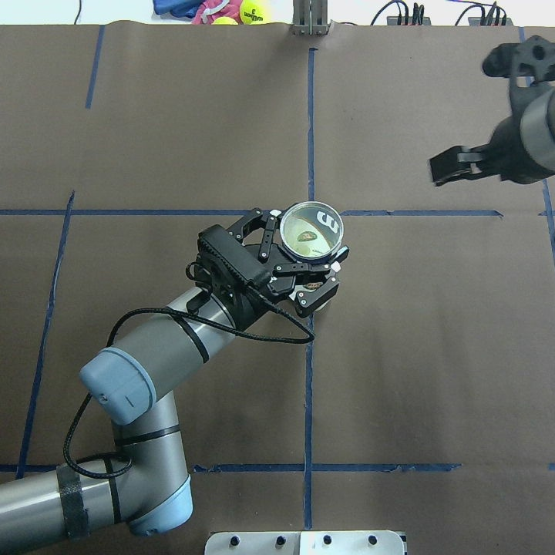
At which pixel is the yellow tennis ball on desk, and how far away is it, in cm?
(252, 11), 111.9 cm
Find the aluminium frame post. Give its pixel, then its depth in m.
(310, 18), 0.994 m
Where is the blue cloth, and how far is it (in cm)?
(189, 8), 117.5 cm
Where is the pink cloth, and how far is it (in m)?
(233, 10), 1.148 m
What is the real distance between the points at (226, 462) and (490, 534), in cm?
37.5
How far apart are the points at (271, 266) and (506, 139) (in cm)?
29.1
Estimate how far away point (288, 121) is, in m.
0.966
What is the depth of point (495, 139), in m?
0.565
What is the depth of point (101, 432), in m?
0.767
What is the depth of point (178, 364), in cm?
55.2
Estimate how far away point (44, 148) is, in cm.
93.4
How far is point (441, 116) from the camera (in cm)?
97.2
